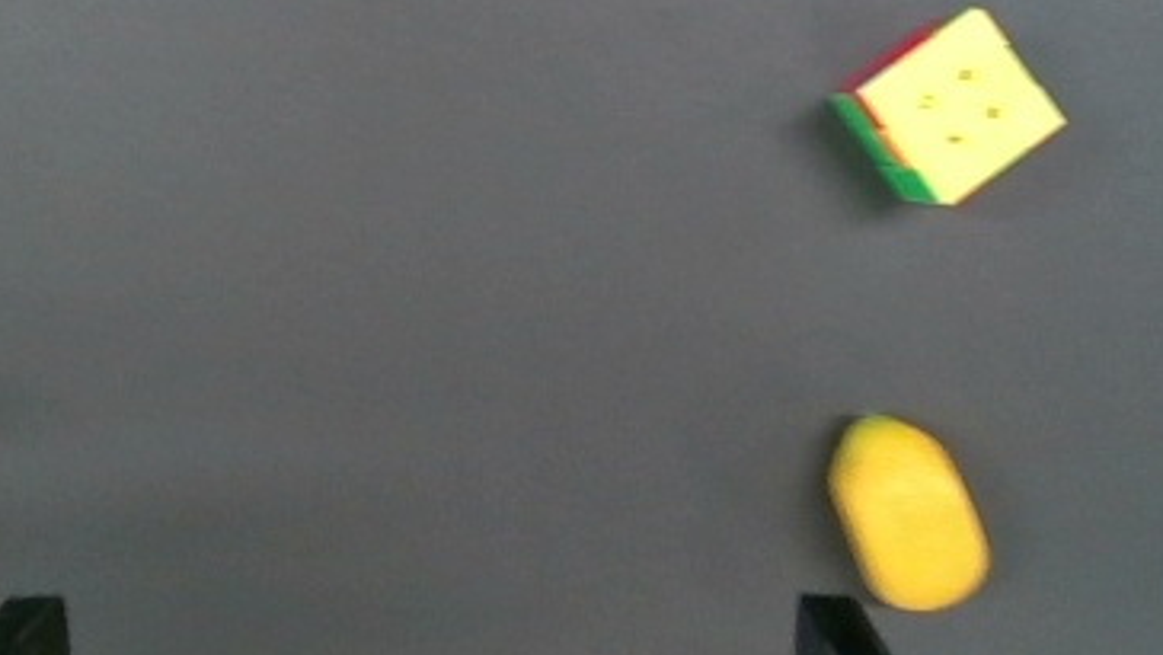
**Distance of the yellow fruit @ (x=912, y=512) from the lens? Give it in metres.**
0.451

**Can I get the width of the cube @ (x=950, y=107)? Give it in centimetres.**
6.3

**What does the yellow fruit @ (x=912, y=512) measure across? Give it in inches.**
1.9

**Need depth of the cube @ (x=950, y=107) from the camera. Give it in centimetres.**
44.8

